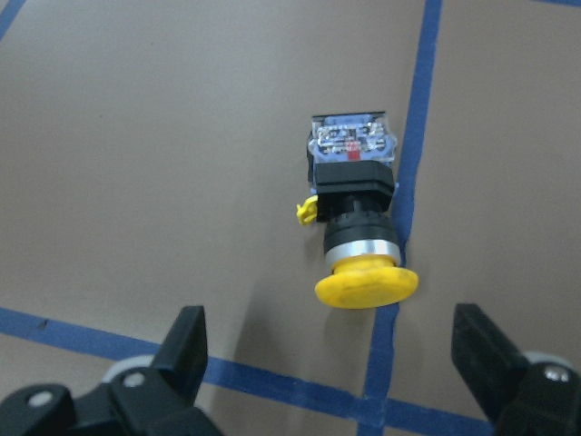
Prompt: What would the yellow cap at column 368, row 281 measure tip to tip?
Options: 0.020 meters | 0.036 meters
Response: 0.036 meters

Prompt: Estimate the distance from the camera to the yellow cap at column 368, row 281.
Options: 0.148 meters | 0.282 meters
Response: 0.148 meters

